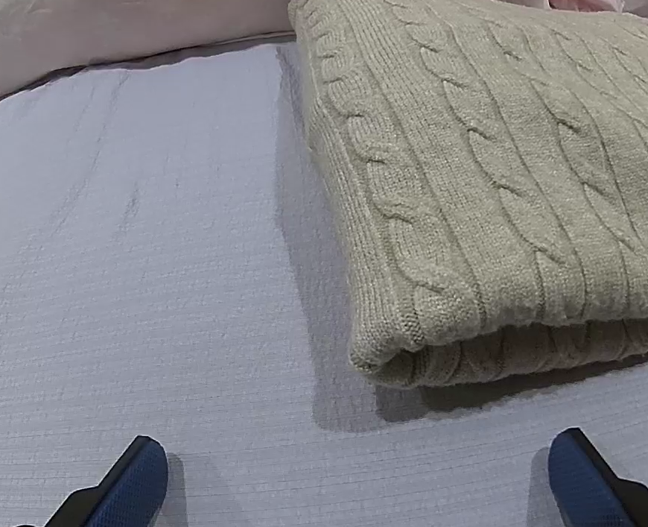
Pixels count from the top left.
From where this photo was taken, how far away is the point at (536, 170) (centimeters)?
Roughly 15 centimeters.
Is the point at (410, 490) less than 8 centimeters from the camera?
No.
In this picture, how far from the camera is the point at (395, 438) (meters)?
It's 0.15 meters away.
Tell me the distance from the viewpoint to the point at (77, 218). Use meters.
Around 0.21 meters.
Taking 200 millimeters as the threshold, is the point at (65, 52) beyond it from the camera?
Yes.
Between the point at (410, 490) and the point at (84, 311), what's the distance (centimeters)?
Looks like 15 centimeters.
